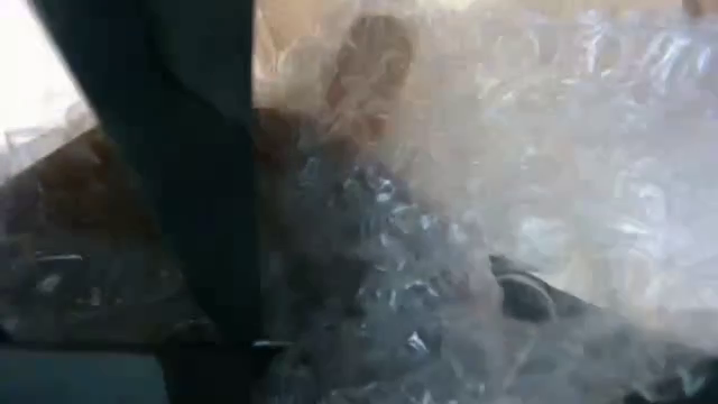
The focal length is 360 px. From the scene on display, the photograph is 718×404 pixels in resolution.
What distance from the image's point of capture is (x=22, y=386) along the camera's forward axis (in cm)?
3.5

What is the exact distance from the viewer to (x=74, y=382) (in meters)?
0.035

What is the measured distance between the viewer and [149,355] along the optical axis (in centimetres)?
3.4

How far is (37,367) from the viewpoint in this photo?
0.114 feet
